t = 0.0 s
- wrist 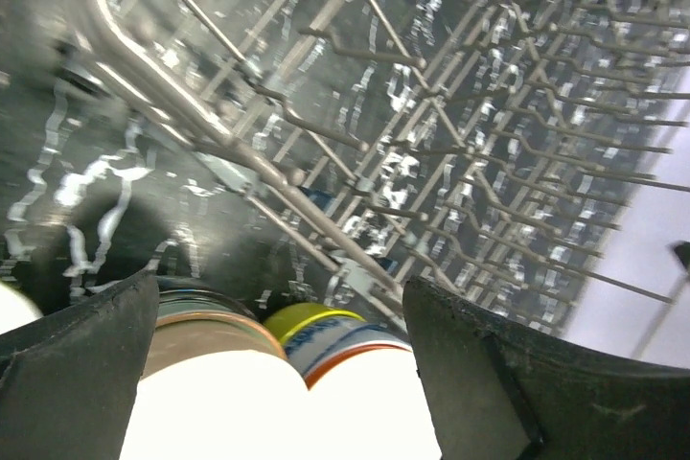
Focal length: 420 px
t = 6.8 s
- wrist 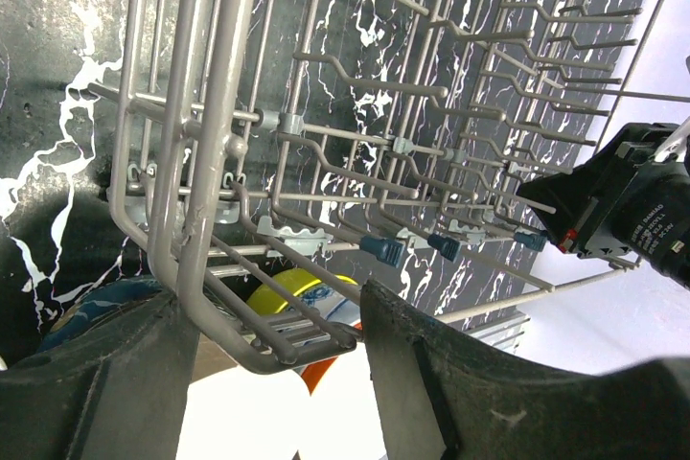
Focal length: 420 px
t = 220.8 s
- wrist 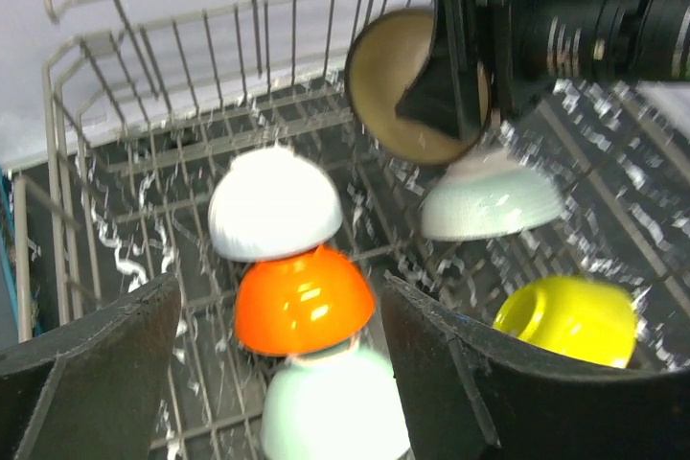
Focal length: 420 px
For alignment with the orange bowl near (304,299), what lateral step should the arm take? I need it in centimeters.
1.6 right

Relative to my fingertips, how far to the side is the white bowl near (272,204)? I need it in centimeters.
0.8 left

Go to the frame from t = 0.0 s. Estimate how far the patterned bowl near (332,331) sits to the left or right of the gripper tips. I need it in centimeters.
3.4 right

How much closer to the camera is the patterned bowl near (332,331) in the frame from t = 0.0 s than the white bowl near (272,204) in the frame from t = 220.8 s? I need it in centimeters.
4.5

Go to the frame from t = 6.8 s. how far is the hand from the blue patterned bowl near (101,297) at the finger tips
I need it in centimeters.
10.2

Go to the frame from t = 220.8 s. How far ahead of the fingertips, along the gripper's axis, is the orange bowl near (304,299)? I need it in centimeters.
7.4

